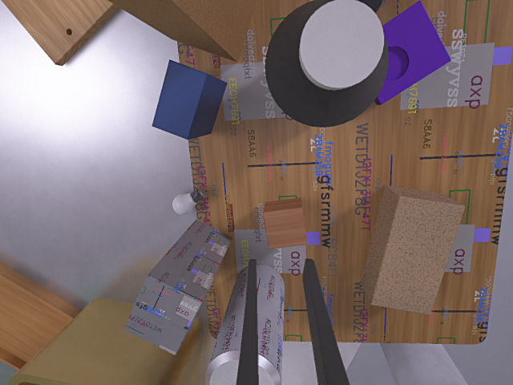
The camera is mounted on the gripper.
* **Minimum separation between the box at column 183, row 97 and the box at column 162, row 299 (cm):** 9.0 cm
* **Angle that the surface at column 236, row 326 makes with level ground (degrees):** 90 deg
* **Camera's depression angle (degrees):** 75 deg
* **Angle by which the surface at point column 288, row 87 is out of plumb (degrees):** 28 deg
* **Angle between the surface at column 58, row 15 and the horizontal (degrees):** 0 deg
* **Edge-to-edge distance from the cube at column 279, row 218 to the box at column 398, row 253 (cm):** 6.6 cm
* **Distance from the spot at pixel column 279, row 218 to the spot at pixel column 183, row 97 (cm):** 13.1 cm
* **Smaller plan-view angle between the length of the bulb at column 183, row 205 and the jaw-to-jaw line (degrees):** 32 deg
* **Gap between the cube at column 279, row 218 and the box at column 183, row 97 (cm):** 8.6 cm
